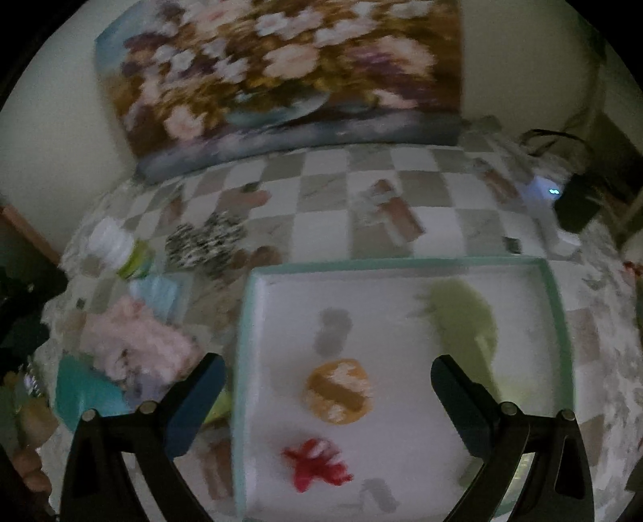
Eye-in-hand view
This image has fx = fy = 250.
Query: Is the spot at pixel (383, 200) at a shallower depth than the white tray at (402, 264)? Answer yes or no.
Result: no
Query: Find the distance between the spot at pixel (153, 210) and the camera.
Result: 35.7 centimeters
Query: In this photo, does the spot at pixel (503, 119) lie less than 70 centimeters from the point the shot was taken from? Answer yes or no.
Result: yes
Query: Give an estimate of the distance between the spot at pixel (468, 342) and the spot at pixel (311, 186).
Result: 25.4 centimeters
